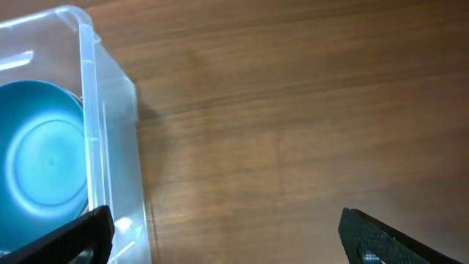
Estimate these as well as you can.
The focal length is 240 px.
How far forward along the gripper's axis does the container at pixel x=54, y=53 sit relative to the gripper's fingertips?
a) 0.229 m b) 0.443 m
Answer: a
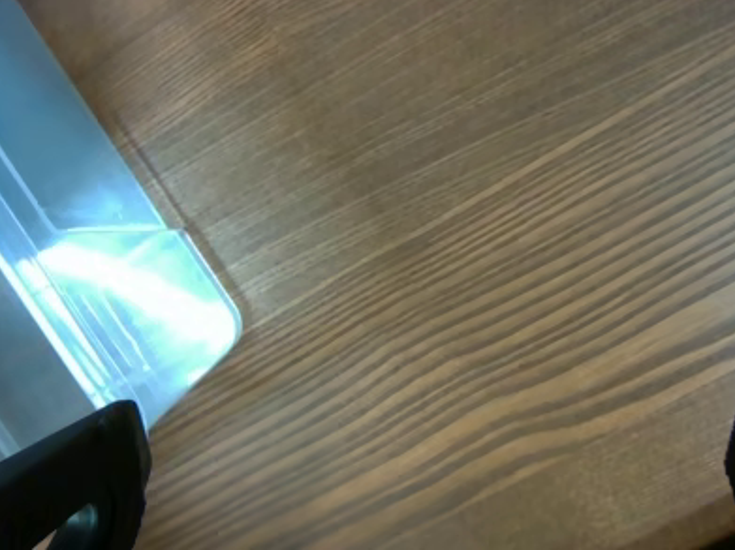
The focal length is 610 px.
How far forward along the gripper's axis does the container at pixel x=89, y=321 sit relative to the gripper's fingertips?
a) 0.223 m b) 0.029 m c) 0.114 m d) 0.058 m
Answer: c
